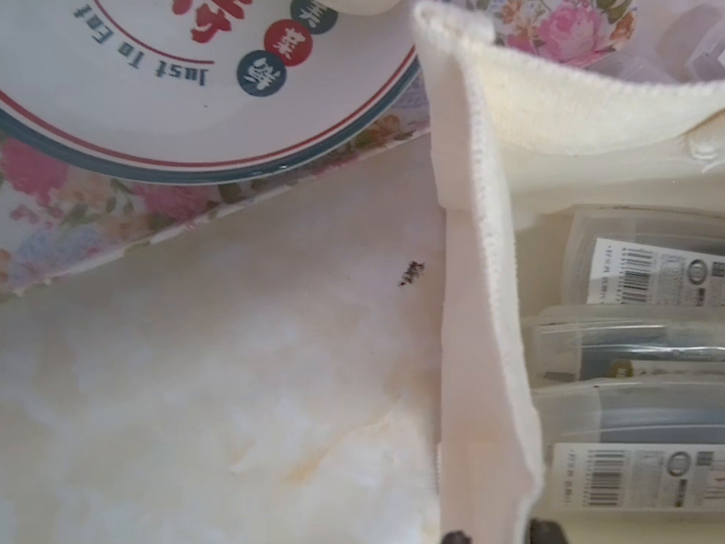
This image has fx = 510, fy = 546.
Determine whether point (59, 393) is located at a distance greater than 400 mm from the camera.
no

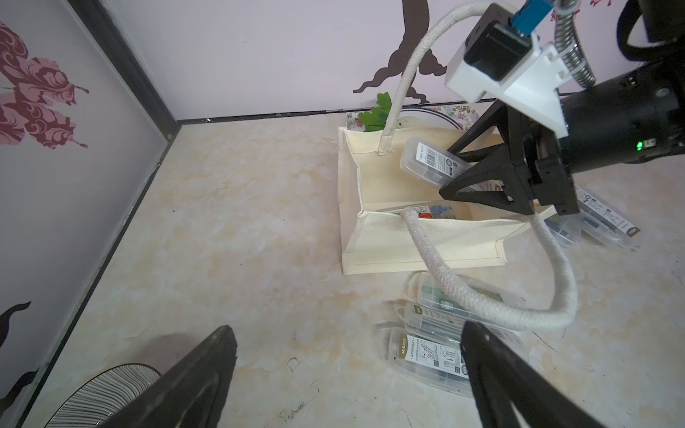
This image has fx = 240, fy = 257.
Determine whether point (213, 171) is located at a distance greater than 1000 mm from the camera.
no

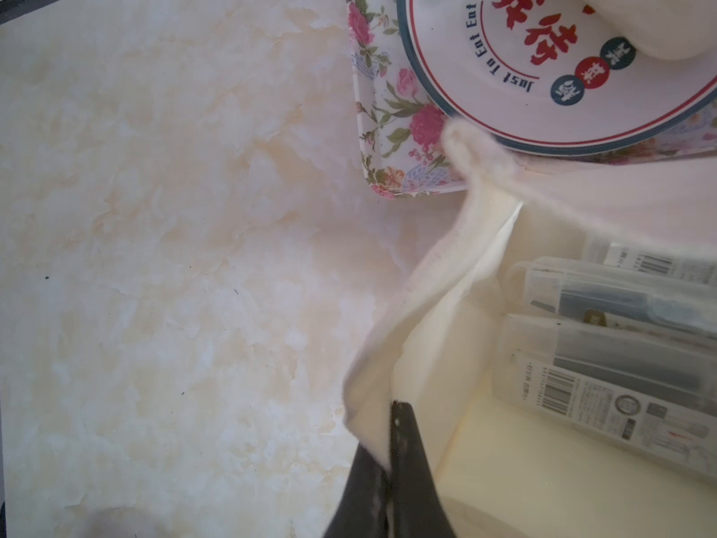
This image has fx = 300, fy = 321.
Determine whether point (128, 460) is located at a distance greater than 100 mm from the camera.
yes

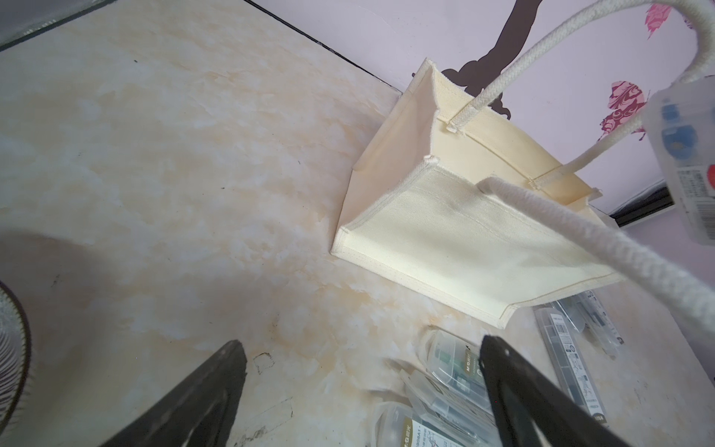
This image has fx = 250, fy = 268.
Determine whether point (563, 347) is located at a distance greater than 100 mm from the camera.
yes

